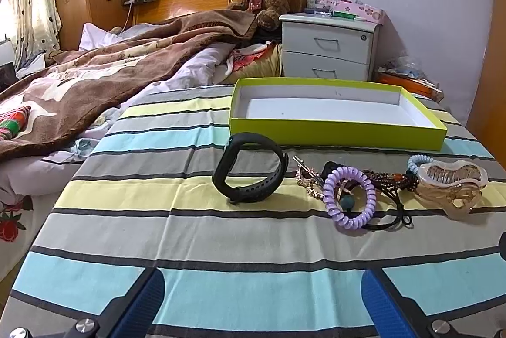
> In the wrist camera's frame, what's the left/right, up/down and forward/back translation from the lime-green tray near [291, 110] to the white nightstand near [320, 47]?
right: 204 mm, then up: 500 mm, then forward: 620 mm
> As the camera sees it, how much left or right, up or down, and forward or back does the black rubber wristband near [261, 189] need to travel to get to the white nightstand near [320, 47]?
right: 246 mm, then up: 615 mm, then forward: 757 mm
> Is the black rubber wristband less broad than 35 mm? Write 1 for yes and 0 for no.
0
